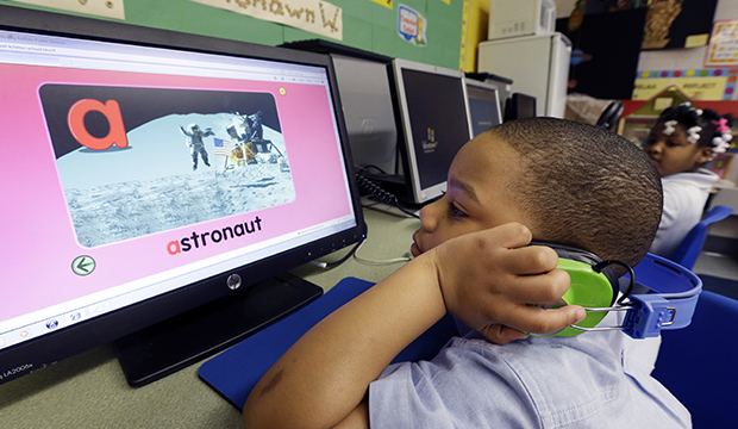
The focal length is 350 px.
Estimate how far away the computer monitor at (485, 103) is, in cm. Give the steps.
Edge pixels: (466, 77), (474, 136)
Physical span ≈ 25.4 cm
Span in pixels = √((474 − 466)² + (136 − 77)²) = 60 px
Distance = focal length × physical span ÷ span in pixels = 350 × 25.4 ÷ 60 = 148.2 cm
